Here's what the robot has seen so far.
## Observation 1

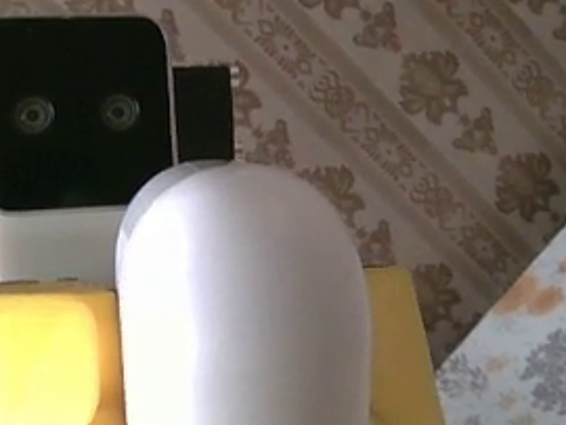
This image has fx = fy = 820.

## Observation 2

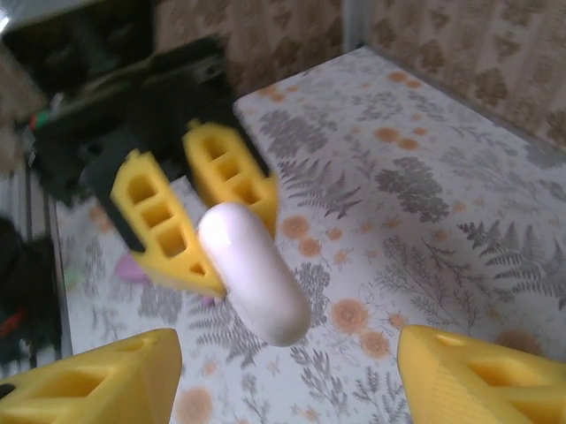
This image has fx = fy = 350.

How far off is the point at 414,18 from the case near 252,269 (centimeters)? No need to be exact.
Around 73 centimetres, point to point.
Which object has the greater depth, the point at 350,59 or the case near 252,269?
The point at 350,59 is further.
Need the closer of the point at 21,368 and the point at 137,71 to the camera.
The point at 137,71 sits closer.
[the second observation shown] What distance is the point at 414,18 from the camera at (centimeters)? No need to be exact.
It's about 67 centimetres away.
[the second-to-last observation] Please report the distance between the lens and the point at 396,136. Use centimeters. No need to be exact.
The camera is 76 centimetres from the point at 396,136.
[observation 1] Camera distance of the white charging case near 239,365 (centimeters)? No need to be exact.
Maybe 7 centimetres.
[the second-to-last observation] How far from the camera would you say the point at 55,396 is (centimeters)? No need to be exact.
I'd estimate 9 centimetres.
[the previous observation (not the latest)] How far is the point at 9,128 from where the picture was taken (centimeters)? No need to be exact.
17 centimetres from the camera.
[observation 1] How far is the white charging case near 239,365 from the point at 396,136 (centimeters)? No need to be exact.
The distance is about 71 centimetres.
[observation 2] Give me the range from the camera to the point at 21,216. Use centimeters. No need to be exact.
I'd estimate 58 centimetres.
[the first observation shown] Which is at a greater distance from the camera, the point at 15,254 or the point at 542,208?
It would be the point at 542,208.
